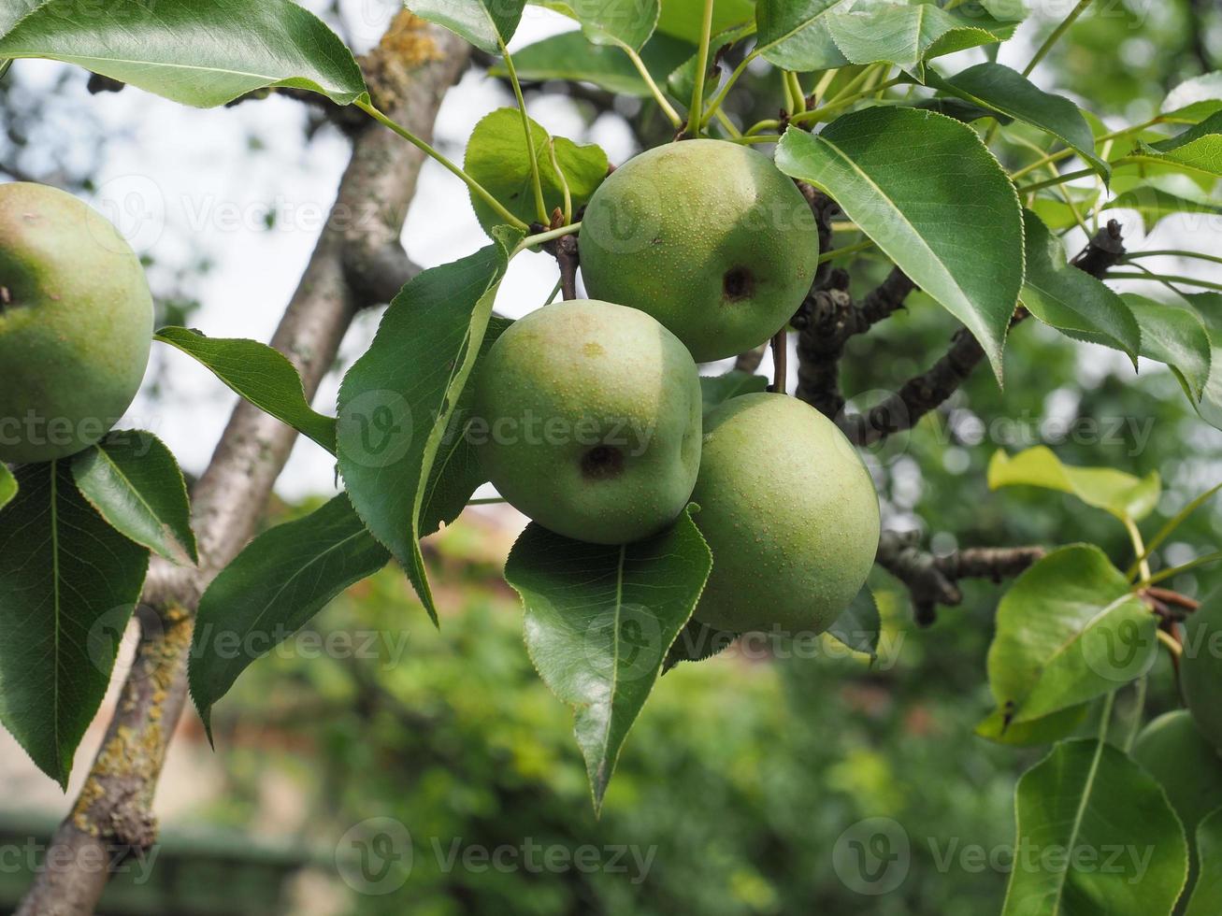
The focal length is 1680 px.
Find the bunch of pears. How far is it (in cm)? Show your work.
Location: (643, 393)
Opposite edges: (621, 168), (753, 626)
Size in pixels = sqrt((753 - 621)^2 + (626 - 168)^2) = 477 px
Actual size ≈ 12.4 cm
Depth = focal length * actual size / size in pixels = 1680 * 12.4 / 477 = 43.7 cm
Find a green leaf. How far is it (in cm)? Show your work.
Location: (414, 396)
Opposite edges: (374, 535), (495, 231)
Size in pixels = sqrt((495 - 374)^2 + (535 - 231)^2) = 327 px
Actual size ≈ 8.3 cm
Depth = focal length * actual size / size in pixels = 1680 * 8.3 / 327 = 42.6 cm
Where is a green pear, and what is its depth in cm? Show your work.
Location: (783, 517)
Opposite edges: (772, 394), (792, 632)
Size in pixels = sqrt((792 - 772)^2 + (632 - 394)^2) = 239 px
Actual size ≈ 6.3 cm
Depth = focal length * actual size / size in pixels = 1680 * 6.3 / 239 = 44.3 cm
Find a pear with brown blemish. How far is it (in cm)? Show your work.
Location: (701, 243)
Opposite edges: (587, 207), (812, 279)
Size in pixels = sqrt((812 - 587)^2 + (279 - 207)^2) = 236 px
Actual size ≈ 6.2 cm
Depth = focal length * actual size / size in pixels = 1680 * 6.2 / 236 = 44.1 cm
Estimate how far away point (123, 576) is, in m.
0.471
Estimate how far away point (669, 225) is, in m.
0.437
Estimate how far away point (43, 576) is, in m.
0.477
